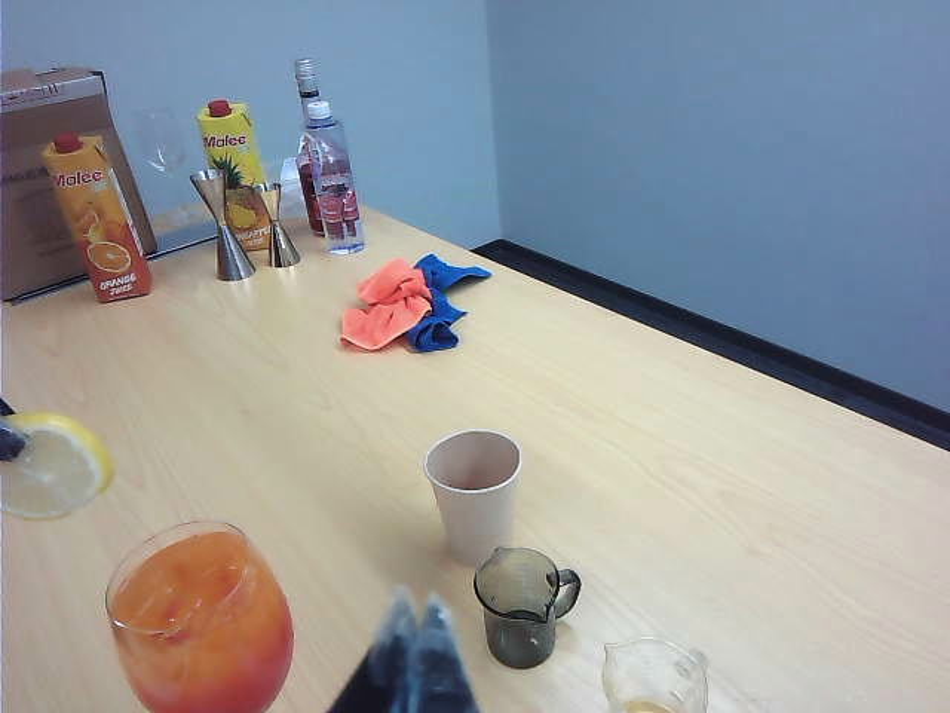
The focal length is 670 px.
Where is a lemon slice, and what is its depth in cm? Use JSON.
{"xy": [61, 471], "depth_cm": 28.5}
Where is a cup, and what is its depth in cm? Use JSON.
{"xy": [472, 467], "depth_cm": 56.1}
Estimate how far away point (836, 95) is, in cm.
158.6
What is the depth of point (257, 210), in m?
1.11
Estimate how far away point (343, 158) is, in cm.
107.9
